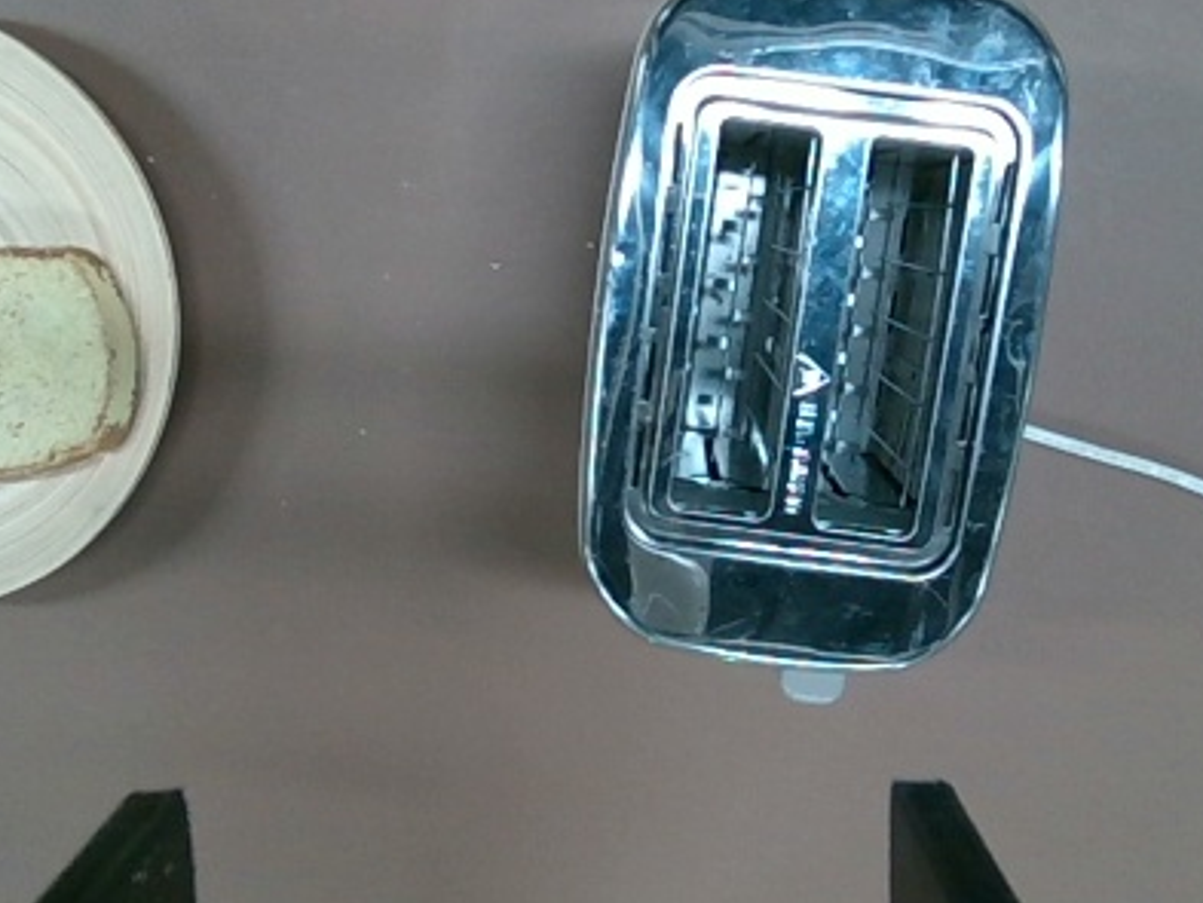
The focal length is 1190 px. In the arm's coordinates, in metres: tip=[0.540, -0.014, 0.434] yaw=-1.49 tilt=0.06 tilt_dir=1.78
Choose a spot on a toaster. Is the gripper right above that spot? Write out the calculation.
Toaster: pixel (828, 246)
Spot straight below the gripper: (627, 451)
Error right in the image ≈ 0.070 m
Error up in the image ≈ 0.072 m
Image right, in the arm's axes = (cos(yaw), sin(yaw)) = (cos(-1.49), sin(-1.49)) = (0.081, -0.997)
Image up, in the arm's axes = (-sin(yaw), cos(yaw)) = (0.997, 0.081)
Move = error right × image right + error up × image up = 0.070 × (0.081, -0.997) + 0.072 × (0.997, 0.081) = (0.077, -0.064) m
New position = tip + move = (0.540, -0.014) + (0.077, -0.064) = (0.617, -0.078) m
Distance to move = √(0.077² + (-0.064)²) = 0.100 m
Lined up (within 0.02 m)? 0.100 ≥ 0.02, so no
